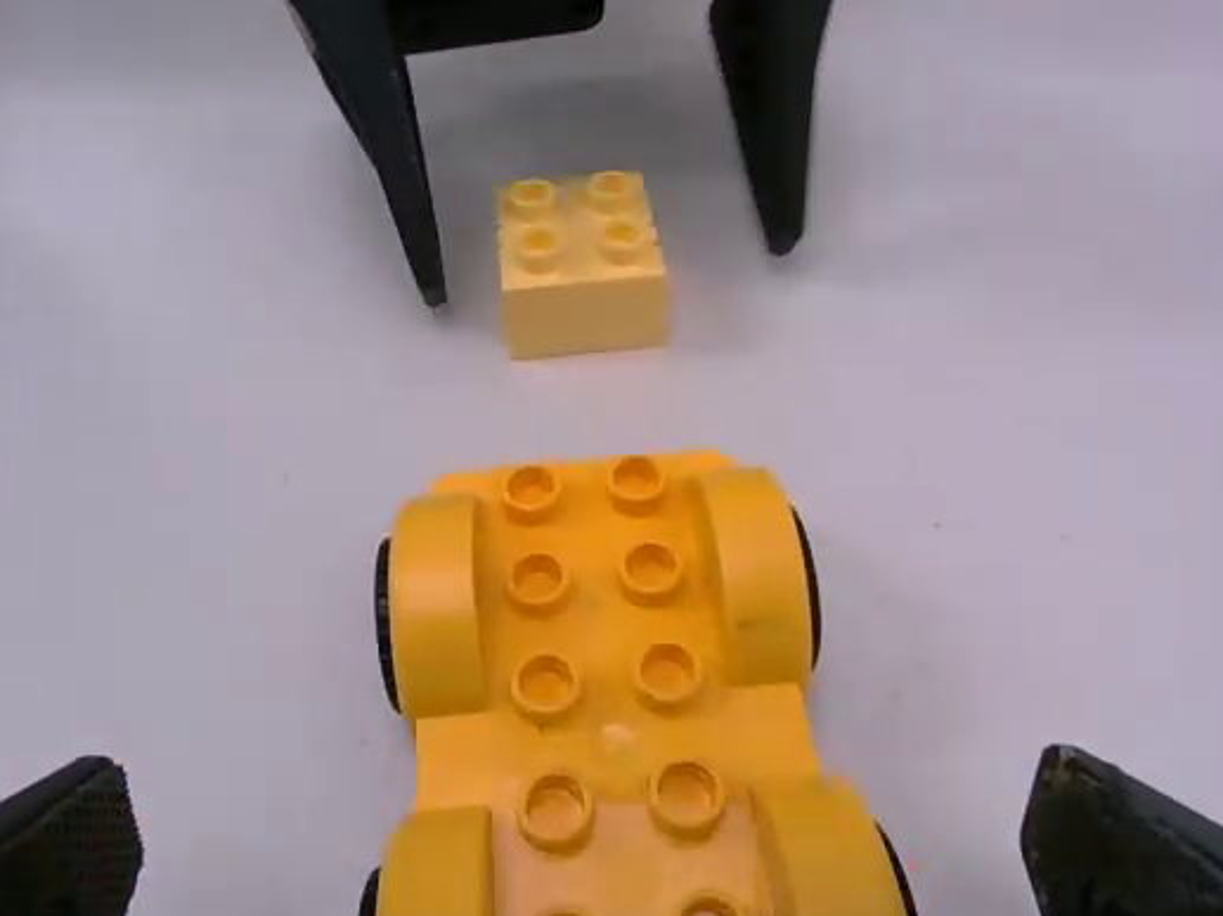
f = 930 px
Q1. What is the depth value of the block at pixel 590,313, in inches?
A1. 7.2 inches

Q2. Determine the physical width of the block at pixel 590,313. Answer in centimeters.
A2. 3.2 centimeters

